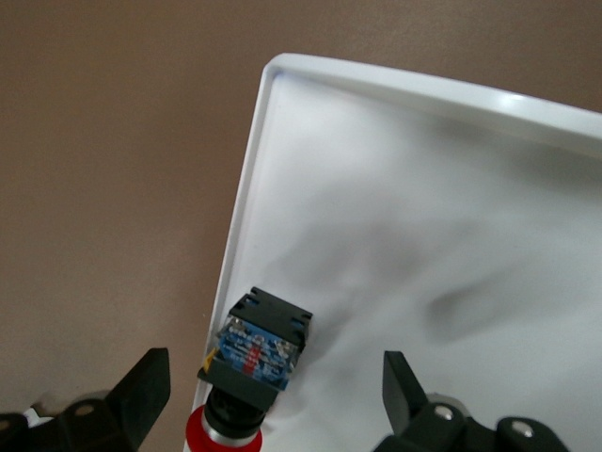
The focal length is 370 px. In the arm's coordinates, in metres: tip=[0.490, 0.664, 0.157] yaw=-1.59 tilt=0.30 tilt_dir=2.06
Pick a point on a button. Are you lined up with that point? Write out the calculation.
Button: at (254, 353)
Where the gripper would land: (279, 360)
Gap right in the image ≈ -0.008 m
Gap up in the image ≈ 0.008 m
Image right, in the arm's axes = (cos(yaw), sin(yaw)) = (cos(-1.59), sin(-1.59)) = (-0.019, -1.000)
Image up, in the arm's axes = (-sin(yaw), cos(yaw)) = (1.000, -0.019)
Move = gap right * image right + gap up * image up = -0.008 * (-0.019, -1.000) + 0.008 * (1.000, -0.019) = (0.008, 0.008) m
Goal = tip + move = (0.490, 0.664) + (0.008, 0.008) = (0.498, 0.672) m
Length of the move = sqrt(0.008^2 + 0.008^2) = 0.011 m
Lined up (within 0.02 m)? 0.011 < 0.02, so yes
